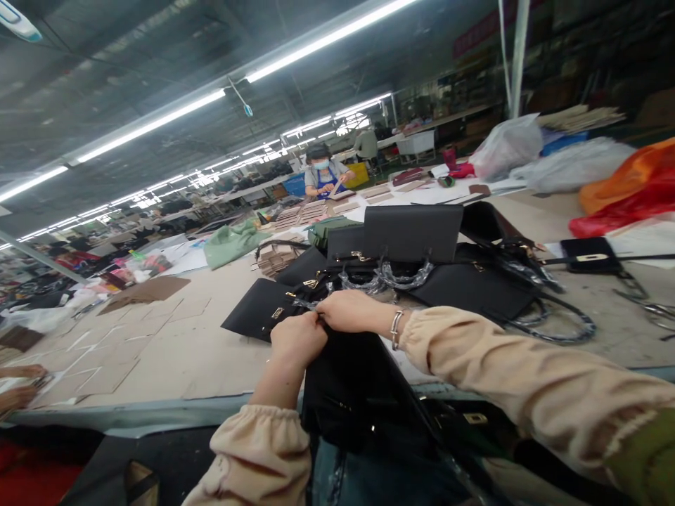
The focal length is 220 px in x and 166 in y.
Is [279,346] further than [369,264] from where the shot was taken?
No

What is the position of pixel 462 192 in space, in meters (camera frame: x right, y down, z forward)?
(0.637, -0.412, 1.219)

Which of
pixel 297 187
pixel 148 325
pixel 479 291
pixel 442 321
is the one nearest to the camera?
pixel 442 321

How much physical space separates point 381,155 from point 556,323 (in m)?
5.659

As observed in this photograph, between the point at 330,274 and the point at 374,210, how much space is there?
28.3 centimetres

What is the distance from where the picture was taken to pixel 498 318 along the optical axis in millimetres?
482

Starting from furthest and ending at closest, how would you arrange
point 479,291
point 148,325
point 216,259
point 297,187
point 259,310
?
1. point 297,187
2. point 216,259
3. point 148,325
4. point 259,310
5. point 479,291

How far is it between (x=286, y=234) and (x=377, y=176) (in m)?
4.498

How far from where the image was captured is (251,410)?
0.708 ft

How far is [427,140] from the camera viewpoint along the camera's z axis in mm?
4183

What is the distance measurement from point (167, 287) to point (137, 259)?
0.600 metres

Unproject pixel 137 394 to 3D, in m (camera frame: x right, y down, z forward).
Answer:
(-0.574, 0.541, 0.543)

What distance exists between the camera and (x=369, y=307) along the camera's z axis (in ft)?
0.996

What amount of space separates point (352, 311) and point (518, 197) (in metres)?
1.100

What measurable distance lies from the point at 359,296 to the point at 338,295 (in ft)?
0.105

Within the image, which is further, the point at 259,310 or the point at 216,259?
the point at 216,259

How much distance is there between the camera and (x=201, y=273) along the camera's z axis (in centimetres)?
122.6

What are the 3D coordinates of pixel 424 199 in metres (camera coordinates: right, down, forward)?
(0.450, -0.370, 1.220)

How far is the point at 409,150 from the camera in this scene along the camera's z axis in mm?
4403

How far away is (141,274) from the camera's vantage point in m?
1.381

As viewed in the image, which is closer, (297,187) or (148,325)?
(148,325)

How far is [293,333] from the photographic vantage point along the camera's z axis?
295 mm

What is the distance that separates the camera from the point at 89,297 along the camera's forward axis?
1377 millimetres
